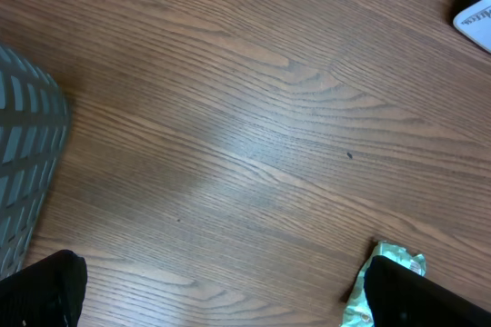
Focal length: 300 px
Prompt: Would the grey basket at (x=0, y=113) remain out ahead of the end effector after it moves 120 millimetres forward?
Response: No.

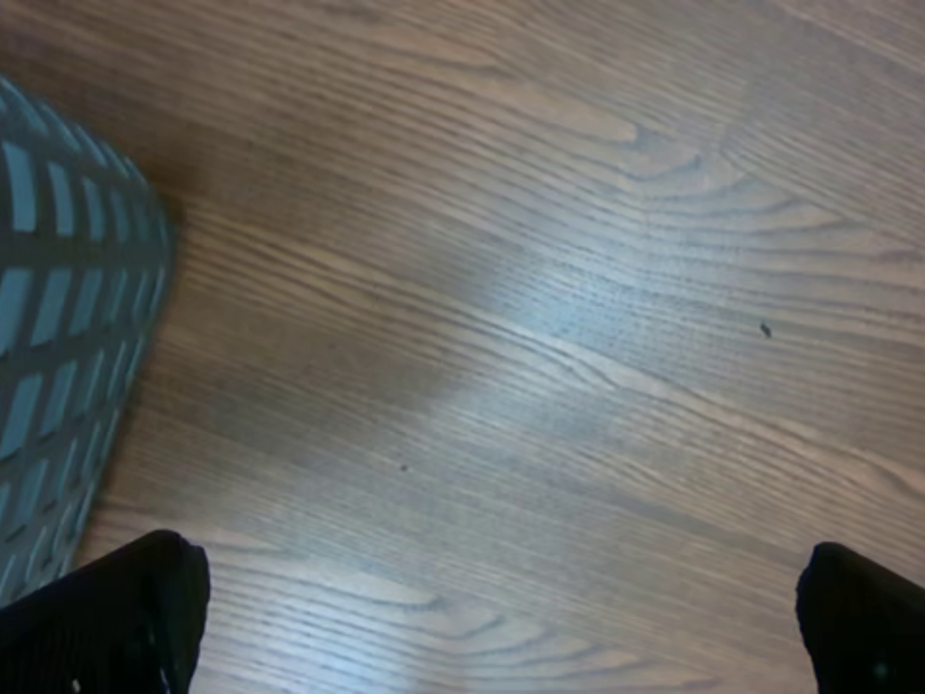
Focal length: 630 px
Prompt: Would the grey basket at (x=26, y=243) remain out ahead of the end effector after it moves 200 millimetres forward?
Response: No.

